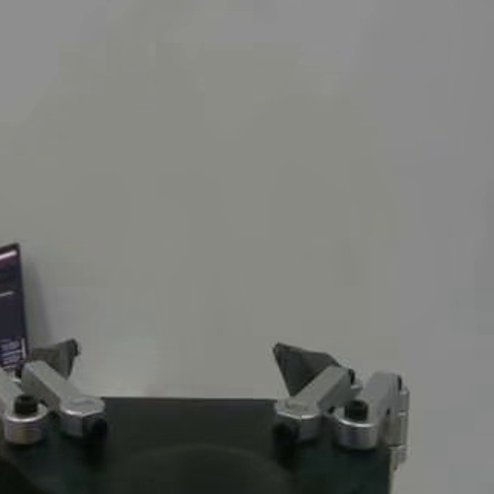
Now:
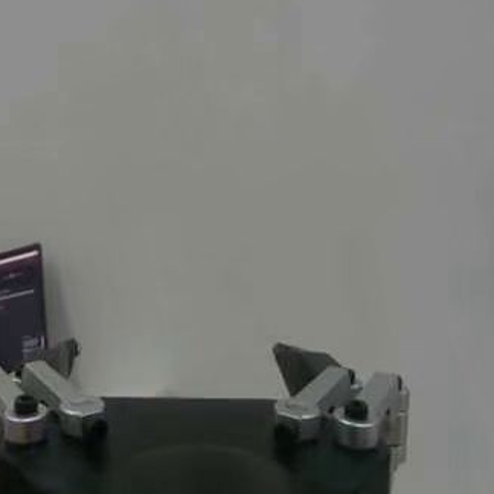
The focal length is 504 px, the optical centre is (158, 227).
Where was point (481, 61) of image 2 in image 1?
[459, 51]
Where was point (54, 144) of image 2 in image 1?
[30, 141]
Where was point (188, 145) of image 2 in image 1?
[168, 140]
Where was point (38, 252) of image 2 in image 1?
[16, 252]
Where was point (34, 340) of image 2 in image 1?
[14, 343]
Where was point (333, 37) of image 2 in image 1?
[312, 28]
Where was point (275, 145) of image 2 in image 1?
[256, 139]
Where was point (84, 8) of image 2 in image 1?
[58, 1]
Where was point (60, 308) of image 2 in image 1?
[40, 310]
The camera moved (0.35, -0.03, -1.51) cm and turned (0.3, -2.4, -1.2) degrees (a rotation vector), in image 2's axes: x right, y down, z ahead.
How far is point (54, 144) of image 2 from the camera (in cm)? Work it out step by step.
Same point in image 1: (30, 141)
Lens distortion: small
With the camera's turn undone = (30, 141) rotated by (-0.3, 2.4, 1.2) degrees = (54, 142)
Parallax in y = 142 - 144 = -2 px, too small to triangulate
Depth by eye ~ 91.0 cm
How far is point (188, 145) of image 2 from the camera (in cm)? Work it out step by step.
Same point in image 1: (168, 140)
Lens distortion: small
With the camera's turn undone = (168, 140) rotated by (-0.3, 2.4, 1.2) degrees = (191, 143)
Parallax in x = 191 - 188 = 3 px, too small to triangulate
Depth by eye ~ 80.4 cm
